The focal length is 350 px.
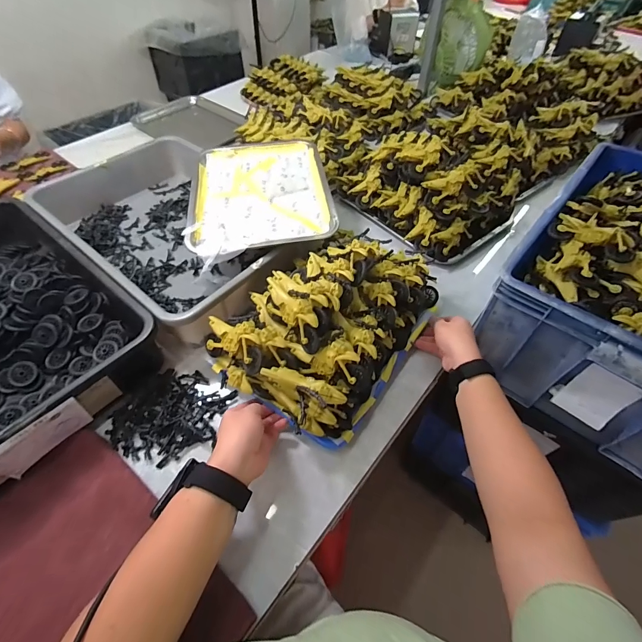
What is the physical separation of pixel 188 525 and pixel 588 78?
1.56 metres

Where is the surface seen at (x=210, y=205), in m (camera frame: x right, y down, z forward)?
(-0.211, -0.220, 0.672)

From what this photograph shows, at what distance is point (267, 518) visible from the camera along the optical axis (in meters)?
0.45

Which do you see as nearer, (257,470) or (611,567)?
(257,470)

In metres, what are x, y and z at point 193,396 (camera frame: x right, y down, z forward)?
(-0.193, 0.114, 0.533)

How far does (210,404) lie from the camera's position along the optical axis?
52.6cm

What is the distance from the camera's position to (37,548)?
0.41m

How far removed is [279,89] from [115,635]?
1303 millimetres

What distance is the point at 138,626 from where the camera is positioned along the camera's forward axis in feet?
0.96

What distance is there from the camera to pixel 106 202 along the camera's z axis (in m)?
0.82

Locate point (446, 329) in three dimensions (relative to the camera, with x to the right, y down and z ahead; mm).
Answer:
(189, 12, 533)

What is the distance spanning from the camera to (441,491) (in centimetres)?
116.0

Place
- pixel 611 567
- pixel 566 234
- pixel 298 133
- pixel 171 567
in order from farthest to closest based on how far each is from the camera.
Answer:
pixel 611 567 > pixel 298 133 > pixel 566 234 > pixel 171 567

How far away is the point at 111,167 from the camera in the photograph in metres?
0.80

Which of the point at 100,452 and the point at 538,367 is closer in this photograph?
the point at 100,452

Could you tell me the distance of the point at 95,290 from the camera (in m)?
0.60

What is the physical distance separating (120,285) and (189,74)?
214.5cm

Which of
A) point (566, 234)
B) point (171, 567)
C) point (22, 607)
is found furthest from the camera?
point (566, 234)

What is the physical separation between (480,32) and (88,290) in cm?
135.3

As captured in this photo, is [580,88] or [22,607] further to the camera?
[580,88]

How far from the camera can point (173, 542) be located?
0.32m

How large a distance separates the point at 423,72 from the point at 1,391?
1432 mm

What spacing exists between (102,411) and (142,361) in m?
0.09
